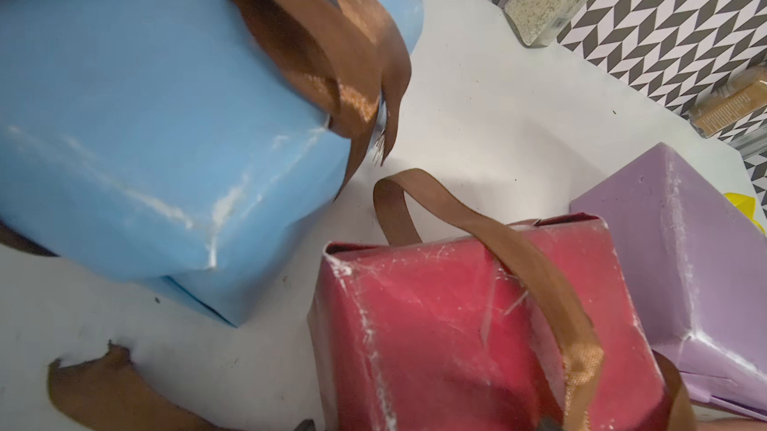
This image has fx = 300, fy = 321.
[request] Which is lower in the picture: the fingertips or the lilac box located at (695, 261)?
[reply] The fingertips
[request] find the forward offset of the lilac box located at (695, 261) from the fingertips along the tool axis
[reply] About 9.3 cm
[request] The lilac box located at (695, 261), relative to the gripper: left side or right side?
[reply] Right
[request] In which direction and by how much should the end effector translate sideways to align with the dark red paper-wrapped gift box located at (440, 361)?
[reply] 1.1 cm to the right
